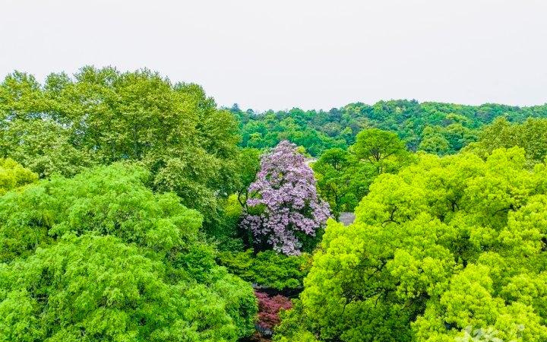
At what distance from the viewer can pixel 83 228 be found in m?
13.3

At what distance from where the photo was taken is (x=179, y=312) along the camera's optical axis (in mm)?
12906

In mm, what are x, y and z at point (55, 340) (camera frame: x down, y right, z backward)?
(4474, -5755, -10023)

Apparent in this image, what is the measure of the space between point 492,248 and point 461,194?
2334mm

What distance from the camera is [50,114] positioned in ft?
80.7

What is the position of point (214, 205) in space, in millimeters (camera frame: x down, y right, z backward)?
(2178, -3710, -23969)

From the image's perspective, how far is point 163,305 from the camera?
12.1 m

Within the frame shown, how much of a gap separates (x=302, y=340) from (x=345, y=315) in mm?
1895

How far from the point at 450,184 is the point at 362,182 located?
68.9 ft

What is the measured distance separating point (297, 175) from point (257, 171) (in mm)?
4885

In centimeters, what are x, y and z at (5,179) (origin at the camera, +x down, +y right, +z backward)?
(40, -1236, -1756)

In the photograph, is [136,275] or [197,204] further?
[197,204]

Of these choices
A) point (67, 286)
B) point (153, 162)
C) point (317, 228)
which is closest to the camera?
point (67, 286)

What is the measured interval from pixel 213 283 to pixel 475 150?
3406 centimetres

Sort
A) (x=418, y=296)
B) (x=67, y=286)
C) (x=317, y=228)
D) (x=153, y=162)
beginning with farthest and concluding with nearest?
(x=317, y=228)
(x=153, y=162)
(x=418, y=296)
(x=67, y=286)

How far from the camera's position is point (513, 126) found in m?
38.7

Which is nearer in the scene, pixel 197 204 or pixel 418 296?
pixel 418 296

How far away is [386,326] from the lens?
13.9 metres

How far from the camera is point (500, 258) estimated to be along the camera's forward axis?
38.6ft

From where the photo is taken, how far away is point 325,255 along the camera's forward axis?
13695mm

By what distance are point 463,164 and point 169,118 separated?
17331 millimetres

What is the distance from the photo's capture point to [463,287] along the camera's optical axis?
10609mm

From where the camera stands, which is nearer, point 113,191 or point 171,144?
point 113,191
